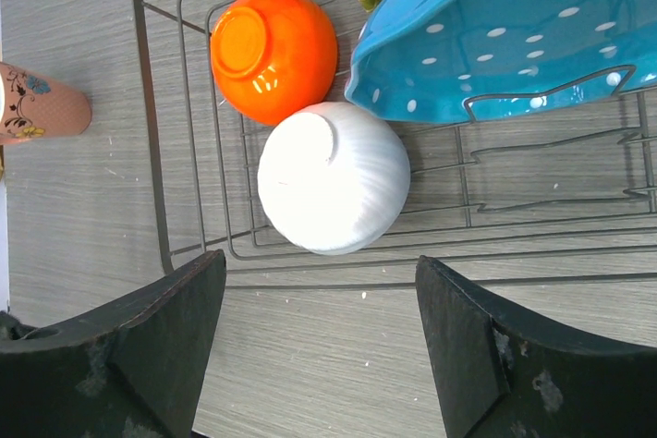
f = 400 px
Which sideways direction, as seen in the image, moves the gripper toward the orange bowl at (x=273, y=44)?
left
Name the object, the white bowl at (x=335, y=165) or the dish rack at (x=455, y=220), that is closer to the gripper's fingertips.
white bowl
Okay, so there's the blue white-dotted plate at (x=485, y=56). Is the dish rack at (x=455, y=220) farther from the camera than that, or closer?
farther
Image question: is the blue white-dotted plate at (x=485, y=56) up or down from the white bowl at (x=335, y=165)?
up
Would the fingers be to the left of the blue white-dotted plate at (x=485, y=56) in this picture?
Yes
